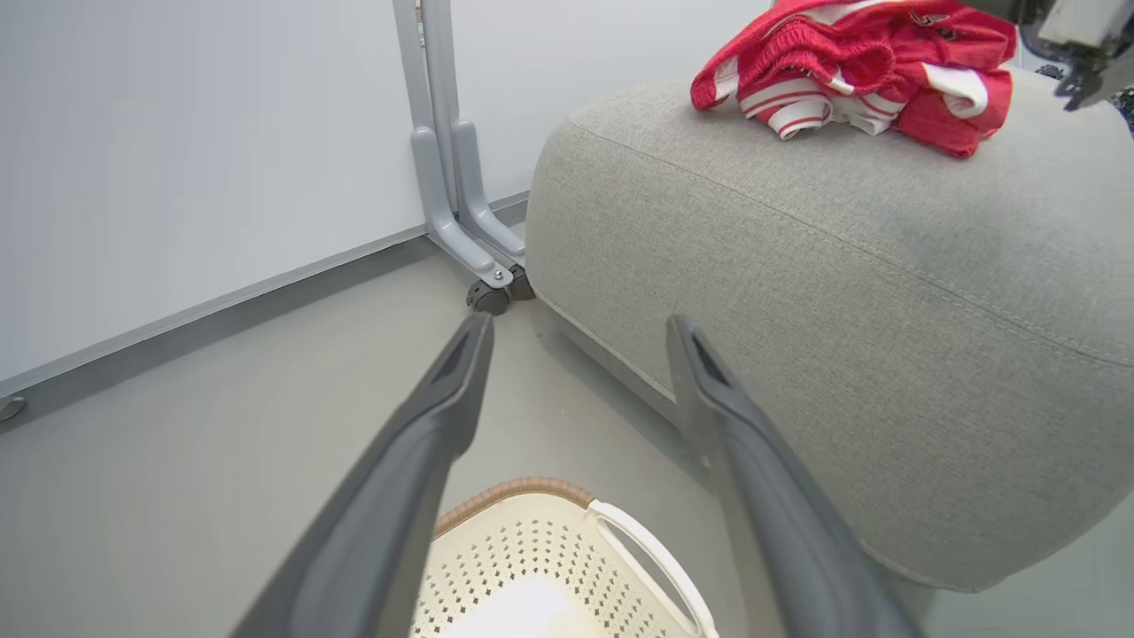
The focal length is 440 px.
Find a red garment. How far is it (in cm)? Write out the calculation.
Position in the image: (880, 65)
Edges: (716, 54), (1010, 84)
Size in pixels = √((1010 − 716)² + (84 − 54)²) = 296 px
True size ≈ 22.9 cm
Depth = focal length × true size / size in pixels = 440 × 22.9 / 296 = 34.0 cm
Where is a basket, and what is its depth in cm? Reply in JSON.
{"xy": [533, 570], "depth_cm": 38.7}
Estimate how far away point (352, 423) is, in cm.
52.5
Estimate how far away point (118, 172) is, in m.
0.428
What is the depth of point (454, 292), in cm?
71.4
